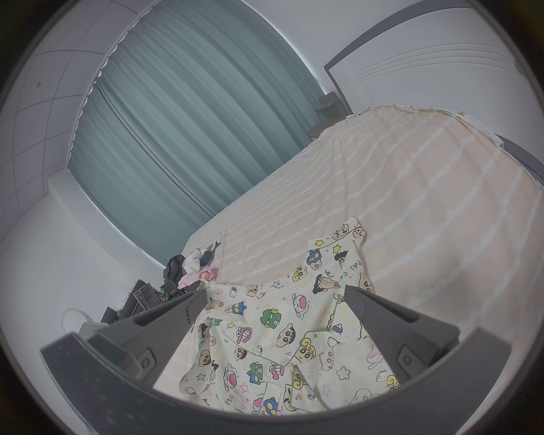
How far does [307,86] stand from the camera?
1064mm

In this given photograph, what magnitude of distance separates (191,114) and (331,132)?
1.247 metres

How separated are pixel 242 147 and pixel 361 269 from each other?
1.400 m

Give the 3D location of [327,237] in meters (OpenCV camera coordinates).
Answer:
(0.148, 0.053, 0.369)

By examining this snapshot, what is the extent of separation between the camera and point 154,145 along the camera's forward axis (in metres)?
1.196

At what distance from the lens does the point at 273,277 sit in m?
0.401

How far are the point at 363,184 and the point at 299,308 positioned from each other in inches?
14.63

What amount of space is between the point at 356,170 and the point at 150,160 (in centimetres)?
188.3

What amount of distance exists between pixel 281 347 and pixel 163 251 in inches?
101.23

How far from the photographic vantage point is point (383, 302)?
0.055 metres

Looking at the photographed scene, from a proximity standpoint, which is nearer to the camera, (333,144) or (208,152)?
(333,144)

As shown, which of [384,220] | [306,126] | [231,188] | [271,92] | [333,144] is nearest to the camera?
[384,220]

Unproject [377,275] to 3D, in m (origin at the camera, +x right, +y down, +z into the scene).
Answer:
(0.201, 0.109, 0.229)

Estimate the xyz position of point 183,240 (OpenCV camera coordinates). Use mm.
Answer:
(-1289, 340, 1929)

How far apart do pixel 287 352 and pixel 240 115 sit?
5.042 feet

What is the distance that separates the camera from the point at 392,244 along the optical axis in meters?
0.240

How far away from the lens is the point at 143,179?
1.380 metres

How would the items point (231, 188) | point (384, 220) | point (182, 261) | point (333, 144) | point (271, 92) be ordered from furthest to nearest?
point (231, 188), point (271, 92), point (182, 261), point (333, 144), point (384, 220)

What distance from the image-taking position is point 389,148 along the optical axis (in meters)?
0.311

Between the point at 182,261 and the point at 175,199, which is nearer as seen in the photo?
the point at 182,261

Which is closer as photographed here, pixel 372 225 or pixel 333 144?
pixel 372 225

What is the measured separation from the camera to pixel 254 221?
0.749m

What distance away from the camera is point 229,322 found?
0.347 m
